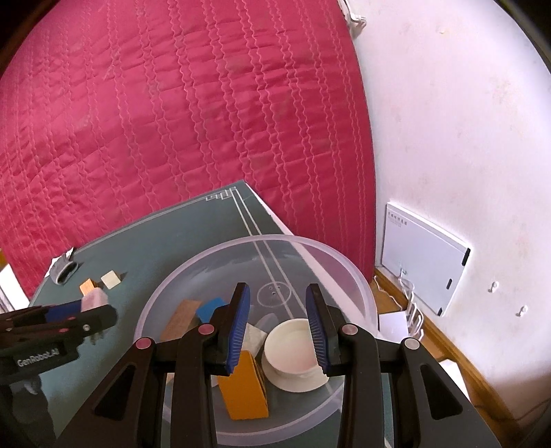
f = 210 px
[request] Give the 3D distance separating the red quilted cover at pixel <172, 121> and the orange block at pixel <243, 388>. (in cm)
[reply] 59.8
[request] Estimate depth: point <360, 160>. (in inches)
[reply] 27.6
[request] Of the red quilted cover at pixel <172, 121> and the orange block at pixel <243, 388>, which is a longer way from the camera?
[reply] red quilted cover
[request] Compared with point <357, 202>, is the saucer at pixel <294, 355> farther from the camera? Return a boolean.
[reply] False
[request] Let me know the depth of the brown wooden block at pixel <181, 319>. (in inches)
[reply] 7.4
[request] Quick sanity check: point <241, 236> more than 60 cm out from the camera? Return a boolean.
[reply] False
